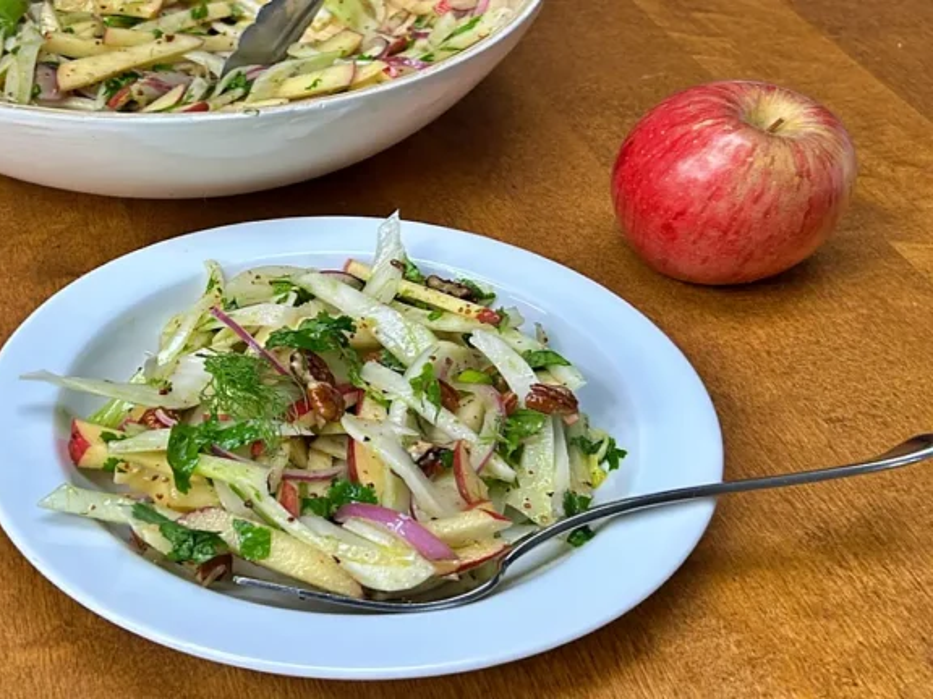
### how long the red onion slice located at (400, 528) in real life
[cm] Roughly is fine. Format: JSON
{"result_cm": 3}

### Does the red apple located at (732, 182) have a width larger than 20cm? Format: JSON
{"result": false}

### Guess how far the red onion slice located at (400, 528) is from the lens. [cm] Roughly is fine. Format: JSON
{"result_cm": 48}

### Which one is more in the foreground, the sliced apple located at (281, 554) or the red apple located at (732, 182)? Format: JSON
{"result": "sliced apple"}

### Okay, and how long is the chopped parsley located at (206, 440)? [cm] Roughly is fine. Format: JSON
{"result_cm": 3}

